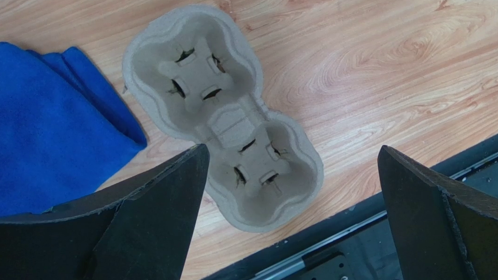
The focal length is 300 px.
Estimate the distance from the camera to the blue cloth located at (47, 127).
0.287 m
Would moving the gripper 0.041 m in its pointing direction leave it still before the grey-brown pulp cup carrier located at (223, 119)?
yep
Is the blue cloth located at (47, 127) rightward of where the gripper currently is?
nope
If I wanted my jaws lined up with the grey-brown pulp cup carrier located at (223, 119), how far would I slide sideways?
0.063 m left
